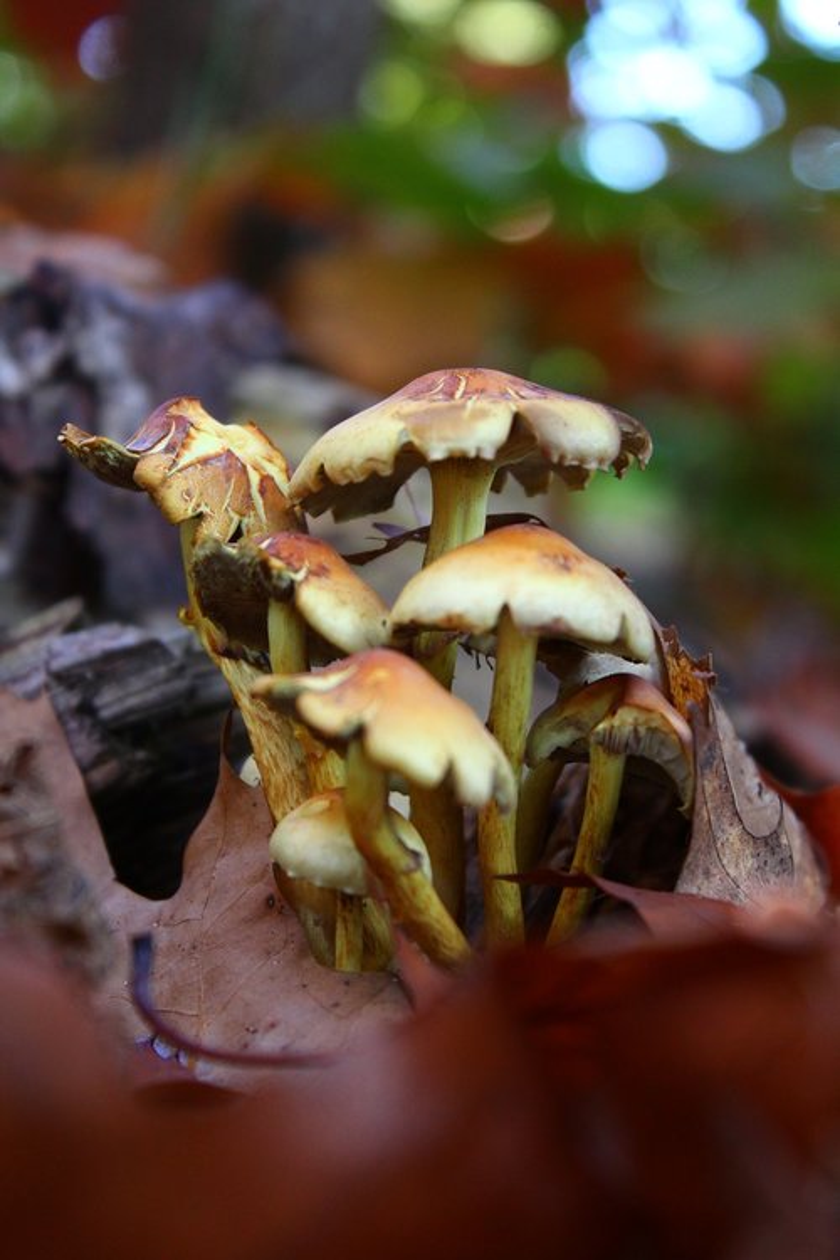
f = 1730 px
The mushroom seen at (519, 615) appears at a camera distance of 219 mm.
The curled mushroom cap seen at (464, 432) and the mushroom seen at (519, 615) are 28 mm apart.
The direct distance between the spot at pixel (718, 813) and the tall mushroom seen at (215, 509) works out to 83 mm.
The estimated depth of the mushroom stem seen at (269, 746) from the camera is 255 mm.
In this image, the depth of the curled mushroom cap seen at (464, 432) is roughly 231 mm.
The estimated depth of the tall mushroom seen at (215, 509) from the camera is 250 mm.
